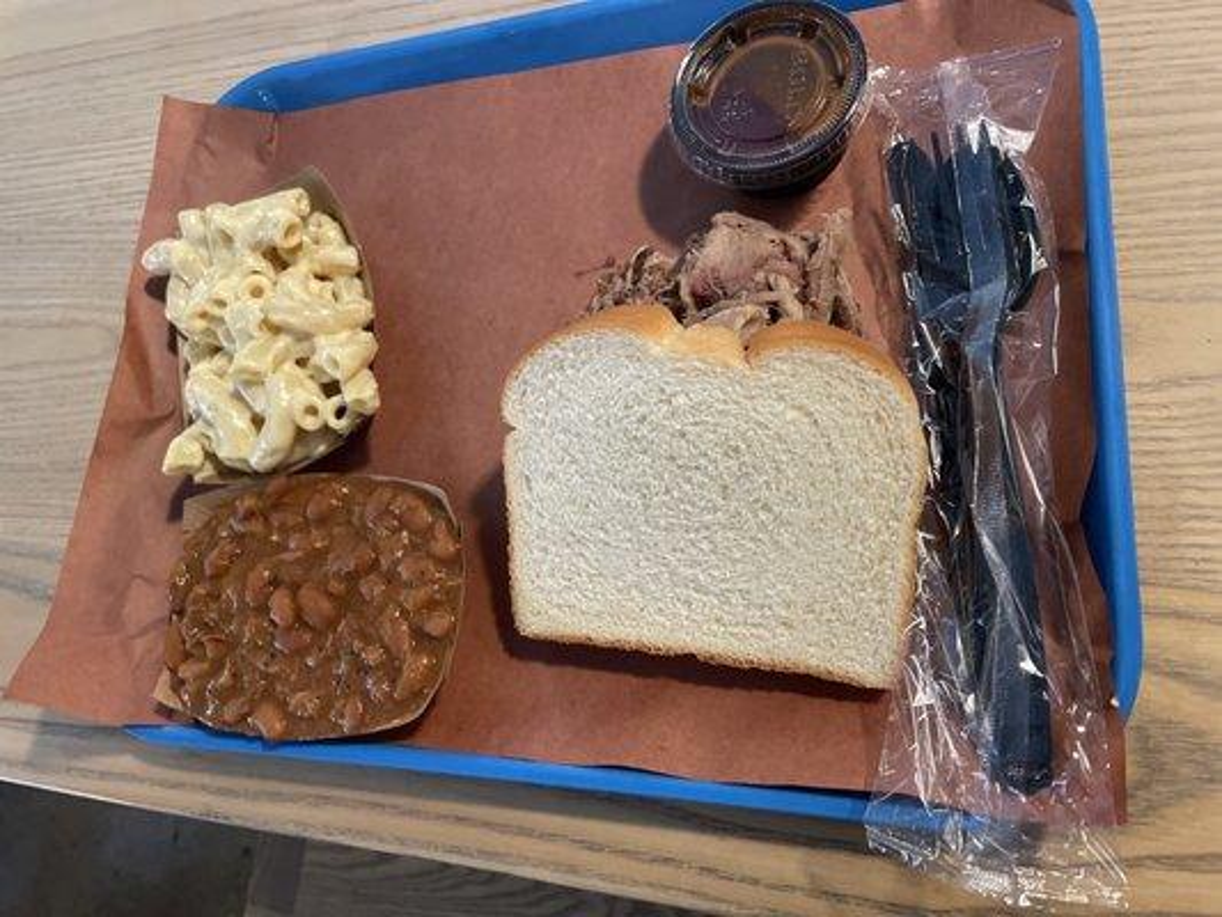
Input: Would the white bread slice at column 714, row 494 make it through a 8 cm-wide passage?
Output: no
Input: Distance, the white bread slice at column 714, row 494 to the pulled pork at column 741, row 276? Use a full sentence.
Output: The direct distance between the white bread slice at column 714, row 494 and the pulled pork at column 741, row 276 works out to 6.1 cm.
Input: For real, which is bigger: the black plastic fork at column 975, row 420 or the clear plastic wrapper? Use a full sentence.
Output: Between the black plastic fork at column 975, row 420 and the clear plastic wrapper, the physically larger object is the clear plastic wrapper.
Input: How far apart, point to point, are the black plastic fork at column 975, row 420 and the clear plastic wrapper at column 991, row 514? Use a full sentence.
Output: The segment joining the black plastic fork at column 975, row 420 and the clear plastic wrapper at column 991, row 514 has a length of 2.5 cm.
